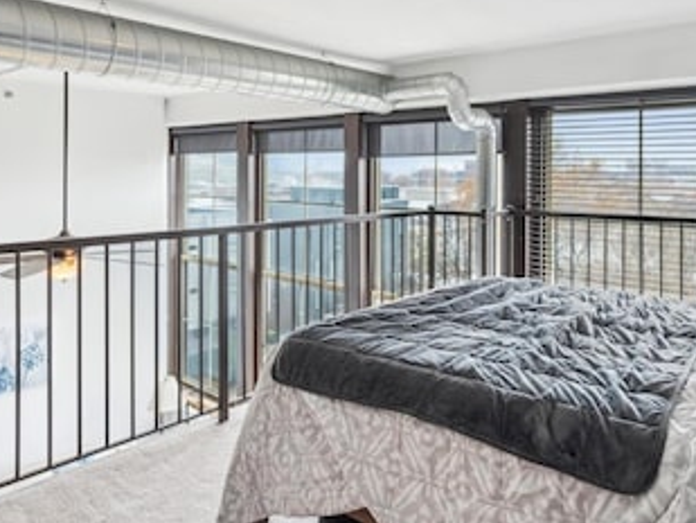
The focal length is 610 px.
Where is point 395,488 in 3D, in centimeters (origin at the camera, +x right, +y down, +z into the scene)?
(13, 57, 166)

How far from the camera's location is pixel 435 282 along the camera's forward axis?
14.3 ft

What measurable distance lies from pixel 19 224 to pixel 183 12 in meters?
2.95

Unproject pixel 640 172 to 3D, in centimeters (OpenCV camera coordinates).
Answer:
(186, -57, 367)

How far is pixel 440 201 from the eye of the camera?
15.6 ft

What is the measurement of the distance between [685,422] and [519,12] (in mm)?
2371

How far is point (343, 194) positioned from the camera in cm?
529

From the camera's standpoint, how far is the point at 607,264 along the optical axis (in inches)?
154

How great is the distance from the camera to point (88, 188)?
580 cm

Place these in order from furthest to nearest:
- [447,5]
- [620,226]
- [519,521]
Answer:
1. [620,226]
2. [447,5]
3. [519,521]

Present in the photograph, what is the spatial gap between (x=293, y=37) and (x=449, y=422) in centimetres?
289

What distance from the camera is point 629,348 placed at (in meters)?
1.89

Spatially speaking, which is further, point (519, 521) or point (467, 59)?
point (467, 59)

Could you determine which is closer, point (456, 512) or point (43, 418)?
point (456, 512)

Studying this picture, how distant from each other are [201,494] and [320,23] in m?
2.44

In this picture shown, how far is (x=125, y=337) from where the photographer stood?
596 cm

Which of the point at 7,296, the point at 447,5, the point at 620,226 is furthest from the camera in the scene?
the point at 7,296

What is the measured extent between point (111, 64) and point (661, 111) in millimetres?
3137

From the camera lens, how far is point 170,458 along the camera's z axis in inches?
106

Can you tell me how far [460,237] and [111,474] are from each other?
271 cm

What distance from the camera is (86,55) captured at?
2.78m

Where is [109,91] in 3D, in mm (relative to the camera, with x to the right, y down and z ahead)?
(-2281, -1670, 5926)

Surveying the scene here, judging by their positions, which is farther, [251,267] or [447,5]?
[251,267]
